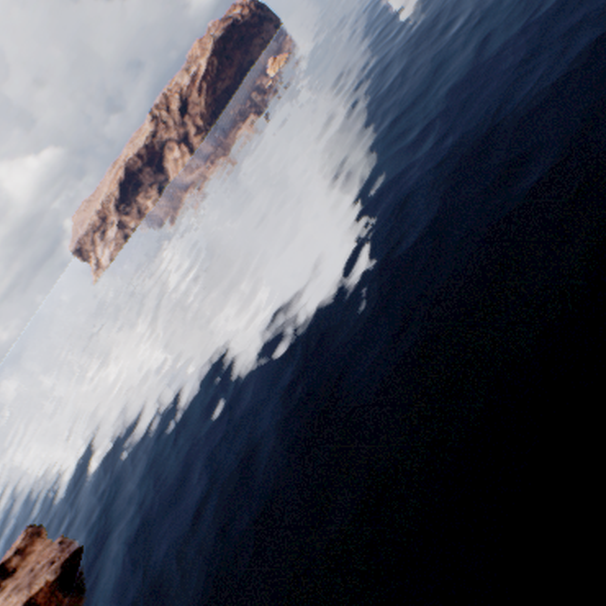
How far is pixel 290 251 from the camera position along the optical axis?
162 feet

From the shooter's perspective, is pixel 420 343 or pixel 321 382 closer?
pixel 420 343

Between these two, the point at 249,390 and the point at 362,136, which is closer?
the point at 249,390

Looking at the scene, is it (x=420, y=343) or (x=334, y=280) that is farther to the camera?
(x=334, y=280)

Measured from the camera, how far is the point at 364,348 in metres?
30.2

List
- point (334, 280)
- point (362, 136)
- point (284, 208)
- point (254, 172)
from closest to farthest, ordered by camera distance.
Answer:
point (334, 280) < point (362, 136) < point (284, 208) < point (254, 172)

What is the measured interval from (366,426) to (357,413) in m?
1.29

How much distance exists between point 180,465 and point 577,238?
32675 millimetres

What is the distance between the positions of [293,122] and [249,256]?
29.9 metres

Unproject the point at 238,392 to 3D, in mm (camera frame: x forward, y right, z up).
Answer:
(40633, -4914, -7024)

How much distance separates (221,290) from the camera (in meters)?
59.9

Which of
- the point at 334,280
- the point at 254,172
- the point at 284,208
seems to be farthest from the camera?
the point at 254,172

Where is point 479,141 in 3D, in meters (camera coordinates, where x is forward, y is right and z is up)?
(33.63, 11.22, 10.07)

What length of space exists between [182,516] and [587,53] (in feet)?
125

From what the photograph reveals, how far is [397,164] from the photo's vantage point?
41720mm

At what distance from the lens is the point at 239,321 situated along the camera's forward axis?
49471mm

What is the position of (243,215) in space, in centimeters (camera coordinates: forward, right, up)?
(7168, -759, 1120)

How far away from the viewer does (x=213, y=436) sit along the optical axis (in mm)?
39472

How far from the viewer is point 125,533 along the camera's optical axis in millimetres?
42085

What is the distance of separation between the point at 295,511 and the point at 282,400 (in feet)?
29.7

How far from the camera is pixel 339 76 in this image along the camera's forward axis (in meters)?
73.4

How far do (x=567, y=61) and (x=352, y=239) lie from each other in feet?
57.2

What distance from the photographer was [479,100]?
37062 millimetres
